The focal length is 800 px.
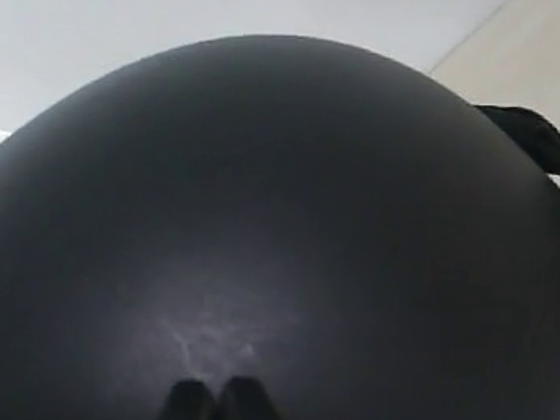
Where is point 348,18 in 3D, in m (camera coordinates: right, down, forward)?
(0.061, -0.173, 0.737)

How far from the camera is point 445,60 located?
810 mm

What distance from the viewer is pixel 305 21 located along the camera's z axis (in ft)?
2.412

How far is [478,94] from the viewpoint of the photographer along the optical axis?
73.3 centimetres

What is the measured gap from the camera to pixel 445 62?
2.656ft

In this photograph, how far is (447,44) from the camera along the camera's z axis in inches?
30.92

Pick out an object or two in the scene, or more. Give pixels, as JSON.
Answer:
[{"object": "matte helmet", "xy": [236, 242]}]

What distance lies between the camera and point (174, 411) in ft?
0.337

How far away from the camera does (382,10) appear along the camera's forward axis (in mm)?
732

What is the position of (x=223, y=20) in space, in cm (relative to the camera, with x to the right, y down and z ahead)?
(-5.1, -17.1, 72.2)

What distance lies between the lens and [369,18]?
0.739 meters
